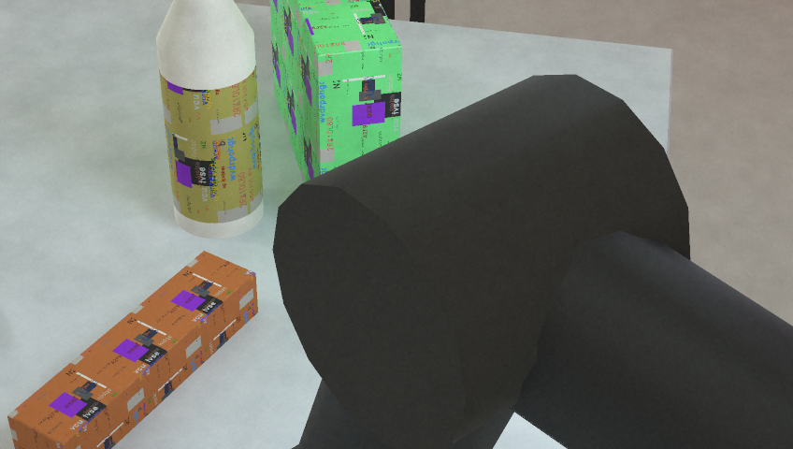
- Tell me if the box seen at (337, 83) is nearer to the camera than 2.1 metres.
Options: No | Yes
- Yes
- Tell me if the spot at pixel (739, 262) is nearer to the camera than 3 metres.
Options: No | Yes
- Yes
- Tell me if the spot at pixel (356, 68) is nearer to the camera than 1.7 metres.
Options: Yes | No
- Yes
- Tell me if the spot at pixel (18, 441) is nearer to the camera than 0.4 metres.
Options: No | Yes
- No
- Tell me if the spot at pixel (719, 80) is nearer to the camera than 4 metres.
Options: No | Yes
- Yes
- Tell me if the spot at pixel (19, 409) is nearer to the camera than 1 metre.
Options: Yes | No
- Yes
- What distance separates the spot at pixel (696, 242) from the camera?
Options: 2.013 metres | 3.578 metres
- 2.013 metres
